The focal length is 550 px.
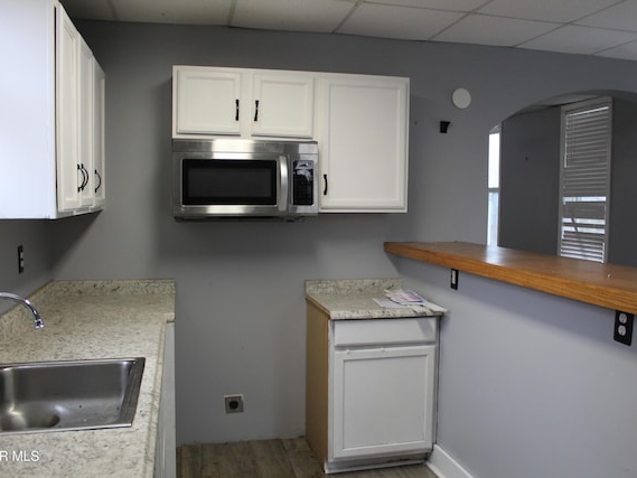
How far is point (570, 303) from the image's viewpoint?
6.18ft

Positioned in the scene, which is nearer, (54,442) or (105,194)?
(54,442)

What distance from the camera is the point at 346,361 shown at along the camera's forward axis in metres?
2.74

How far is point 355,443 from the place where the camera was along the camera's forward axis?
2.77 m

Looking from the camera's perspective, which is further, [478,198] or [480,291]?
[478,198]

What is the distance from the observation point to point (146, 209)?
10.0 ft

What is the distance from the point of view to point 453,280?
2.70 metres

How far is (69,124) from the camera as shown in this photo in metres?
1.97

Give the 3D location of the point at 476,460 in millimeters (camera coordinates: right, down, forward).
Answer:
(723, 1015, 2501)

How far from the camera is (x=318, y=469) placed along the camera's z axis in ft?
9.42

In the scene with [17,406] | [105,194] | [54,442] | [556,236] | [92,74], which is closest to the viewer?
[54,442]

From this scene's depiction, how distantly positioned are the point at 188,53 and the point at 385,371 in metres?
2.00

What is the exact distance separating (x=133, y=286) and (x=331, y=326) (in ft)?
3.75

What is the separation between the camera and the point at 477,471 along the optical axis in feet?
8.19

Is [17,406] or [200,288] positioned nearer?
[17,406]

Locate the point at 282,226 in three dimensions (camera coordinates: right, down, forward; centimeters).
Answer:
(-21, -7, 321)

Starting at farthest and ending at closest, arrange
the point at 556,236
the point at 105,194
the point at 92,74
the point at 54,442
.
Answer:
1. the point at 556,236
2. the point at 105,194
3. the point at 92,74
4. the point at 54,442

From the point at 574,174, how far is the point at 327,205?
277 cm

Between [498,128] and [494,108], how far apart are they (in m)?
2.24

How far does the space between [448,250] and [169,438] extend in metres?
1.61

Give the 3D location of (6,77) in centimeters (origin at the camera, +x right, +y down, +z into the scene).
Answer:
(-96, -50, 171)

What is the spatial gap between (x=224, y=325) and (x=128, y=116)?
1.27 metres

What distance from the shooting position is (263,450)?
310cm
